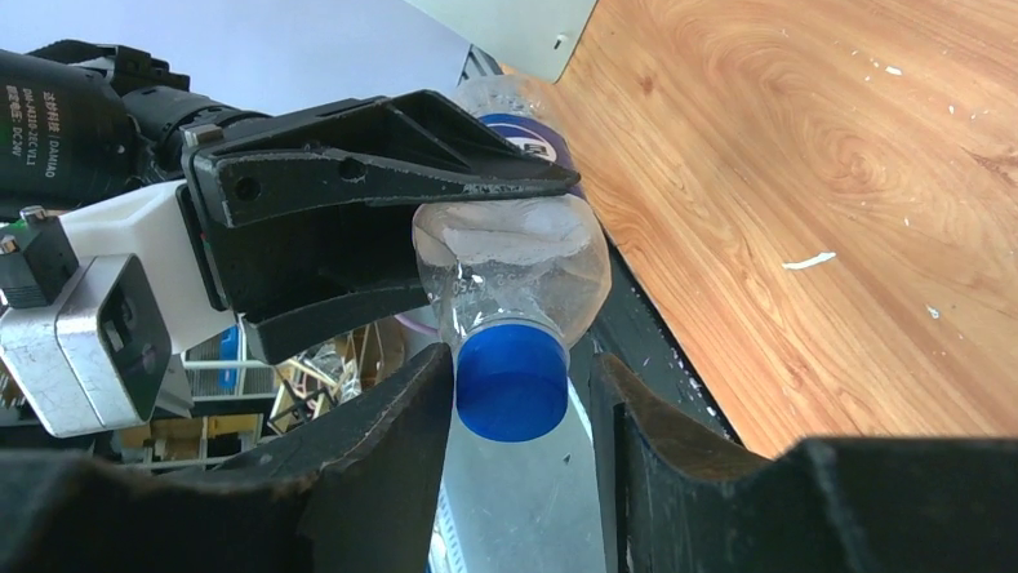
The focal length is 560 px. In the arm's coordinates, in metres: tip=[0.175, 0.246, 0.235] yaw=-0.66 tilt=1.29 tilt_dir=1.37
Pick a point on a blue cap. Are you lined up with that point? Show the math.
Blue cap: at (511, 364)
Spot straight below the gripper: (519, 356)
Gap right in the image ≈ 0.008 m
Gap up in the image ≈ -0.002 m
Image right, in the arm's axes = (cos(yaw), sin(yaw)) = (cos(-0.66), sin(-0.66)) = (0.790, -0.613)
Image up, in the arm's axes = (-sin(yaw), cos(yaw)) = (0.613, 0.790)
Move = gap right * image right + gap up * image up = 0.008 * (0.790, -0.613) + (-0.002) * (0.613, 0.790) = (0.005, -0.006) m
New position = tip + move = (0.175, 0.246) + (0.005, -0.006) = (0.180, 0.240) m
Distance to move = sqrt(0.005^2 + (-0.006)^2) = 0.008 m
Lined up (within 0.02 m)? 0.008 < 0.02, so yes
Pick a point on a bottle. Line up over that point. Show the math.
Bottle: at (514, 272)
Spot straight below the gripper: (519, 356)
Gap right in the image ≈ -0.018 m
Gap up in the image ≈ 0.027 m
Image right, in the arm's axes = (cos(yaw), sin(yaw)) = (cos(-0.66), sin(-0.66)) = (0.790, -0.613)
Image up, in the arm's axes = (-sin(yaw), cos(yaw)) = (0.613, 0.790)
Move = gap right * image right + gap up * image up = -0.018 * (0.790, -0.613) + 0.027 * (0.613, 0.790) = (0.002, 0.032) m
New position = tip + move = (0.175, 0.246) + (0.002, 0.032) = (0.177, 0.278) m
Distance to move = sqrt(0.002^2 + 0.032^2) = 0.032 m
Lined up before moving (within 0.02 m)? 0.032 >= 0.02, so no
